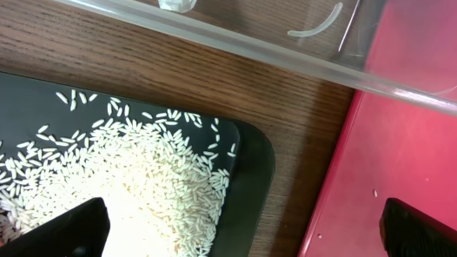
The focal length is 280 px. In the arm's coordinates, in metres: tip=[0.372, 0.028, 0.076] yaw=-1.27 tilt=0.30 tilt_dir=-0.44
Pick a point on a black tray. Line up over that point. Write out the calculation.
Black tray: at (16, 103)
Spot straight below the gripper: (218, 135)
Error right in the image ≈ -0.106 m
Error up in the image ≈ 0.024 m
Image right, in the arm's axes = (cos(yaw), sin(yaw)) = (cos(-1.27), sin(-1.27)) = (0.296, -0.955)
Image up, in the arm's axes = (-sin(yaw), cos(yaw)) = (0.955, 0.296)
Move = error right · image right + error up · image up = -0.106 · (0.296, -0.955) + 0.024 · (0.955, 0.296) = (-0.008, 0.108) m
New position = tip + move = (0.372, 0.028) + (-0.008, 0.108) = (0.364, 0.136) m
Distance to move = √((-0.008)² + 0.108²) = 0.108 m
Lined up before moving (within 0.02 m)? 0.108 ≥ 0.02, so no
